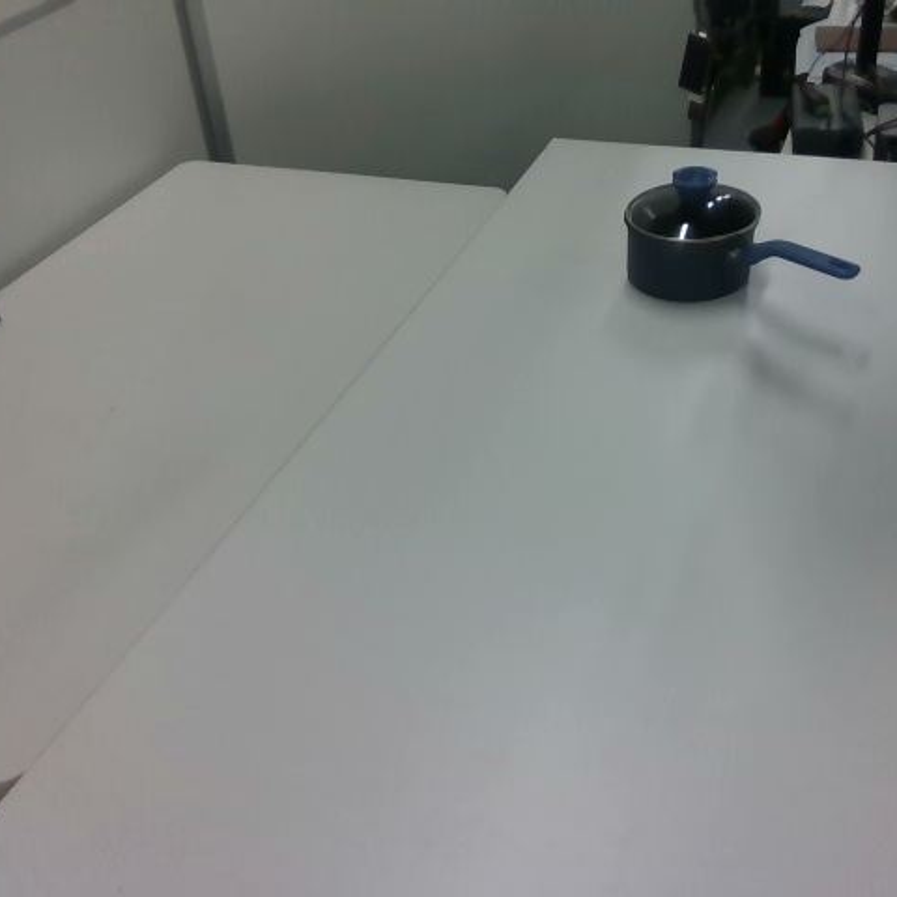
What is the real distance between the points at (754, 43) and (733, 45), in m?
0.055
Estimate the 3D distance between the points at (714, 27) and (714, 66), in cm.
4.0
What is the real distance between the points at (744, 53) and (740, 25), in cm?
7.7
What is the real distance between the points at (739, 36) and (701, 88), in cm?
6.5
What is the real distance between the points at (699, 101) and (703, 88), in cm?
2.8
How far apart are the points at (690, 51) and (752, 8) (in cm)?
7.1
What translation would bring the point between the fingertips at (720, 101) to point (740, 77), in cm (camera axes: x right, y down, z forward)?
2.6, -3.2, 1.7
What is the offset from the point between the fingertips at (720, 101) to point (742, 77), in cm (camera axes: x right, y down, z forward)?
2.8, -3.2, 1.5
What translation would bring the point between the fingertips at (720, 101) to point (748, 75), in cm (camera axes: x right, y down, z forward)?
3.3, -3.2, 0.9
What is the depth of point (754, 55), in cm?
125.0
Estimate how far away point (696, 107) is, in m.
1.214
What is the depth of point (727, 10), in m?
1.143
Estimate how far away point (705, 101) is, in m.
1.210
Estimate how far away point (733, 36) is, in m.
1.176
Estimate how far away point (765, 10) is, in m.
1.148
